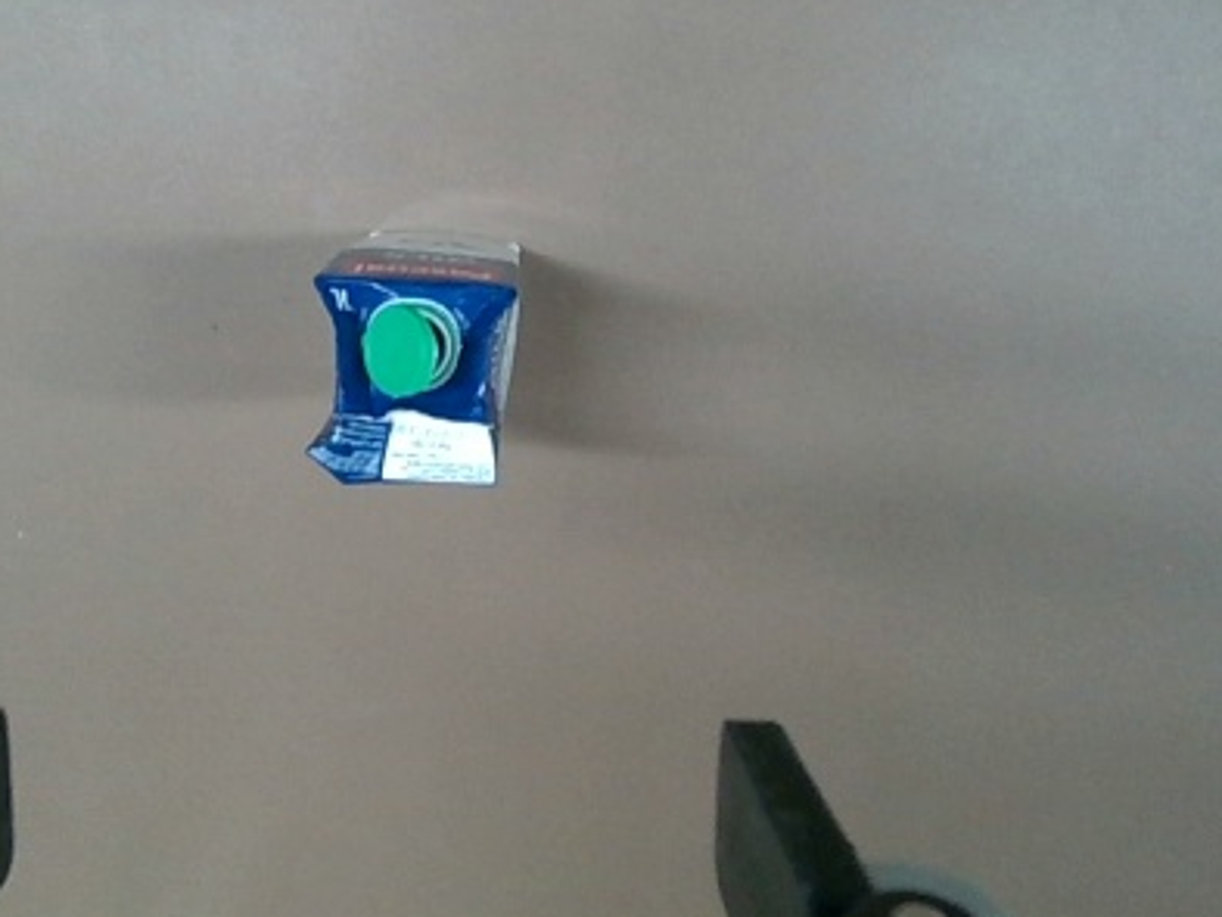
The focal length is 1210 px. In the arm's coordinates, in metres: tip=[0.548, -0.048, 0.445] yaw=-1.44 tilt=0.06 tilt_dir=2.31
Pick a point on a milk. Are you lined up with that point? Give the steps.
Milk: at (418, 365)
Spot straight below the gripper: (448, 421)
Offset right in the picture ≈ -0.010 m
Offset up in the picture ≈ 0.021 m
Picture right, in the arm's axes = (cos(yaw), sin(yaw)) = (cos(-1.44), sin(-1.44)) = (0.130, -0.991)
Picture up, in the arm's axes = (-sin(yaw), cos(yaw)) = (0.991, 0.130)
Move = offset right × picture right + offset up × picture up = -0.010 × (0.130, -0.991) + 0.021 × (0.991, 0.130) = (0.020, 0.013) m
Goal = tip + move = (0.548, -0.048) + (0.020, 0.013) = (0.568, -0.035) m
Length of the move = √(0.020² + 0.013²) = 0.024 m
Lined up (within 0.02 m)? 0.024 ≥ 0.02, so no
